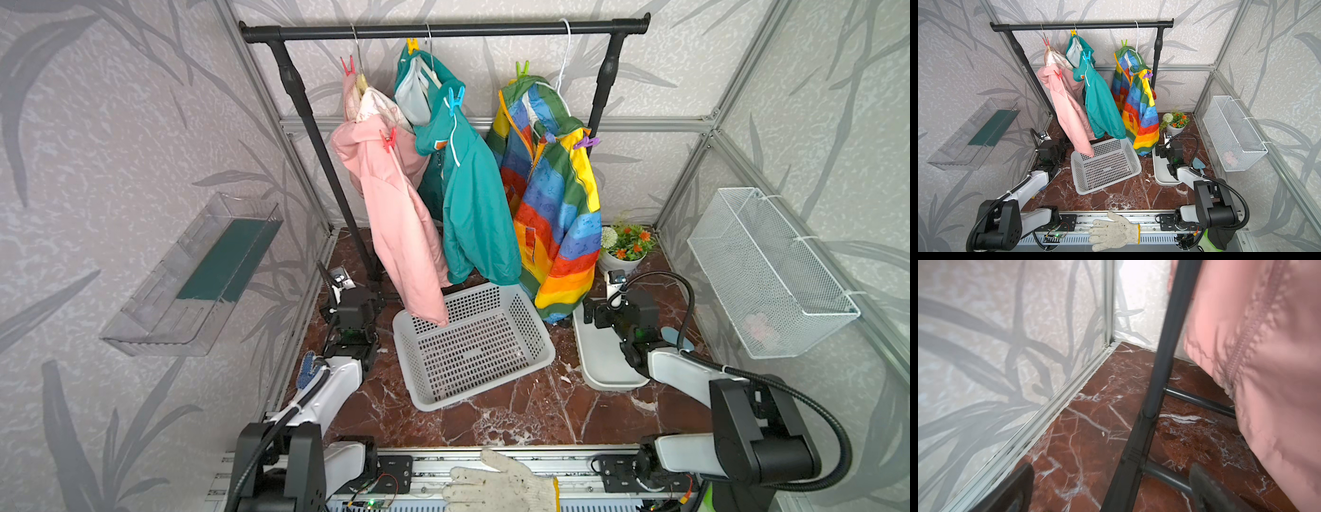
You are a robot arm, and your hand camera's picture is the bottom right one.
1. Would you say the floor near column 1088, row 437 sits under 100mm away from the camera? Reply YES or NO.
NO
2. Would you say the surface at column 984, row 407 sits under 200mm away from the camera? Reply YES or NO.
NO
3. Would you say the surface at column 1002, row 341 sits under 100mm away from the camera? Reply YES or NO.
NO
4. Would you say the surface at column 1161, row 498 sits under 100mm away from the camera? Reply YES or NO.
NO
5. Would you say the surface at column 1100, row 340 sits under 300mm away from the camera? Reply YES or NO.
NO
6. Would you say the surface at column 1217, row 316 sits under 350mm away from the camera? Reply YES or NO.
YES
